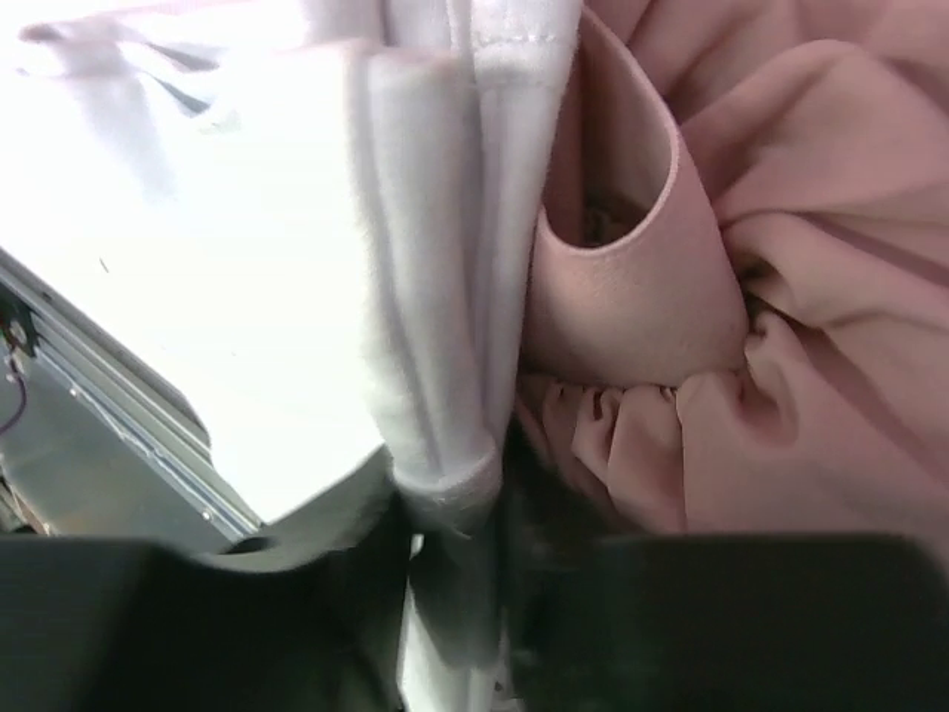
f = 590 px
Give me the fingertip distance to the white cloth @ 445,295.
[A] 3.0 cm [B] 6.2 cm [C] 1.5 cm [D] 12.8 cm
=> [B] 6.2 cm
